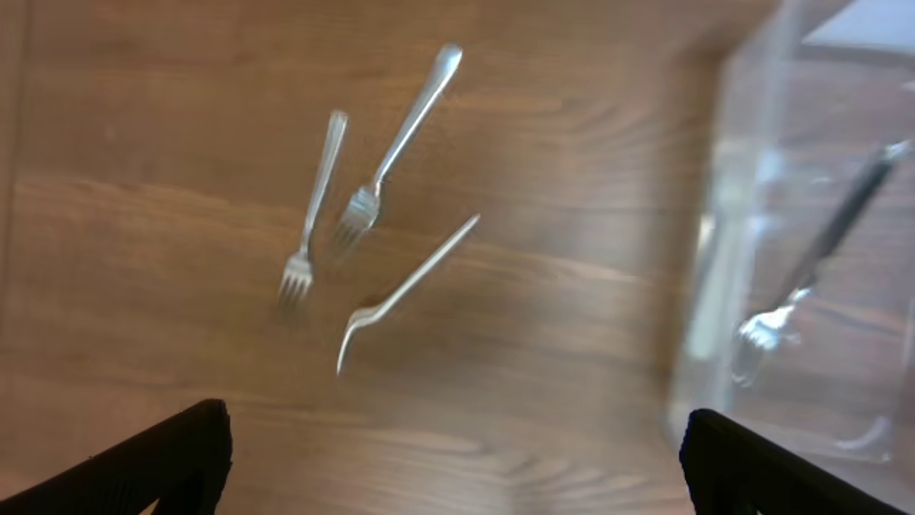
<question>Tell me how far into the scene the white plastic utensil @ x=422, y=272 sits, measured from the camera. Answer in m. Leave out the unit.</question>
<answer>0.374</answer>
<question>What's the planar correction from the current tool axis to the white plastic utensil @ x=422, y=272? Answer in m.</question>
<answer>0.029 left, 0.102 down</answer>
